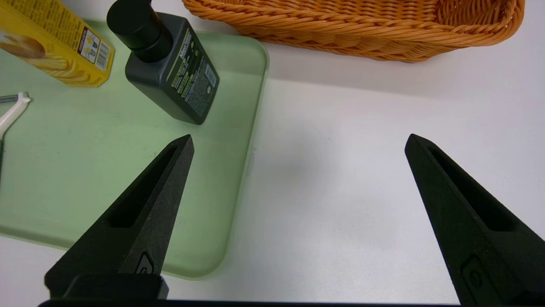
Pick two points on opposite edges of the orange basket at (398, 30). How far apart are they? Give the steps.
Real span ≈ 25.6 cm
Edge pixels: (238, 31), (516, 31)
Apparent span = 516 - 238 = 278 px
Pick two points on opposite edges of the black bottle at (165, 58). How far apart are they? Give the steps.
Real span ≈ 7.0 cm
Edge pixels: (127, 79), (198, 40)
Apparent span = sqrt((198 - 127)^2 + (79 - 40)^2) = 81 px
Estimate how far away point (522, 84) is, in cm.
29.9
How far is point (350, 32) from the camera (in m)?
0.234
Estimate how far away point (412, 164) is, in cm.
11.2
